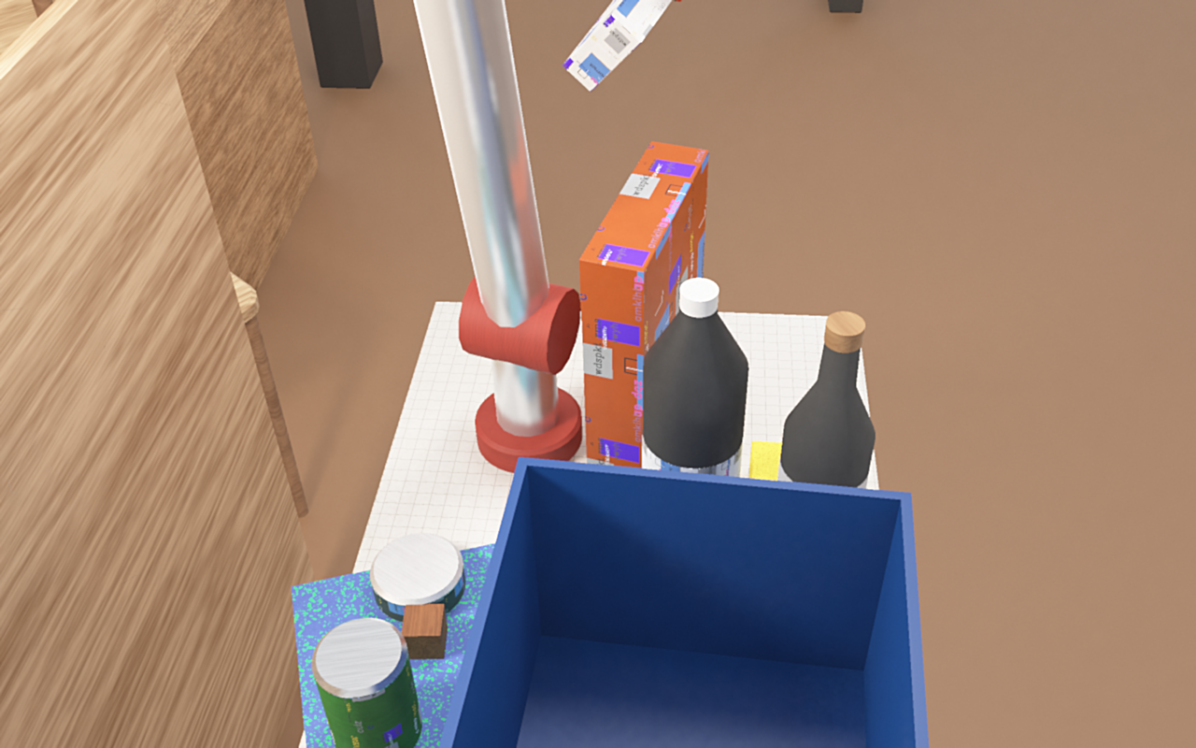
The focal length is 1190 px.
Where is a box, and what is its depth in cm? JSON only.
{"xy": [637, 291], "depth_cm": 101.9}
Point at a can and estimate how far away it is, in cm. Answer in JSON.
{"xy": [417, 574], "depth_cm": 107.7}
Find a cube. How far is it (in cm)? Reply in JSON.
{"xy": [425, 630], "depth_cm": 103.1}
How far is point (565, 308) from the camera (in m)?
1.13
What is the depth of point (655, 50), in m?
3.32
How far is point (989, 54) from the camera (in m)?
3.26
